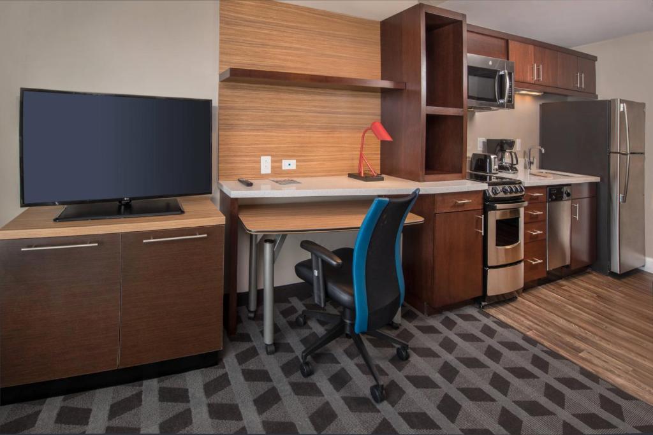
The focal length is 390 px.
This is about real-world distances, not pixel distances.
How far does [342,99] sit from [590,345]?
2.39 metres

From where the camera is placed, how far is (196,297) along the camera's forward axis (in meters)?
2.02

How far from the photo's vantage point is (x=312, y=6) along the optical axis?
2.88m

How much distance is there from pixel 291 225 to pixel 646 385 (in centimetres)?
205

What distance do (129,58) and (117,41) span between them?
112 millimetres

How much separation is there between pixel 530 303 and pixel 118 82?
3296 millimetres

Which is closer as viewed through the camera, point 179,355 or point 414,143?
point 179,355

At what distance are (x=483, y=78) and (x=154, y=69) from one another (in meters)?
2.54

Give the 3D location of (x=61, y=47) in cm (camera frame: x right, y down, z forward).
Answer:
(-150, -96, 220)

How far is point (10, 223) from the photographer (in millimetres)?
1807

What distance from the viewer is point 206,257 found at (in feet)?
6.66

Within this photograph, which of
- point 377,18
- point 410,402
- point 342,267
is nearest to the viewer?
point 410,402

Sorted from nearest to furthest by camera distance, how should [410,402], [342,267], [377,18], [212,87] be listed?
1. [410,402]
2. [342,267]
3. [212,87]
4. [377,18]

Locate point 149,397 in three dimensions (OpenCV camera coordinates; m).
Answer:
(-0.84, 0.85, 1.84)

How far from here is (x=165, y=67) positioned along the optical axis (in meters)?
2.45

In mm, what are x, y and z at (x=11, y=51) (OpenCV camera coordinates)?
(-1706, -900, 2104)

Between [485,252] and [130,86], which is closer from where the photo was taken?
[130,86]

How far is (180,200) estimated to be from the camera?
8.22 feet

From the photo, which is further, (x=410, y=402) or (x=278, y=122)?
(x=278, y=122)

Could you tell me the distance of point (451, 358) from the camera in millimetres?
2221

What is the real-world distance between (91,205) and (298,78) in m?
1.47

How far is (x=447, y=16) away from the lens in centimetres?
280

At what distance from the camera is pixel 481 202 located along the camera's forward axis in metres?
2.88
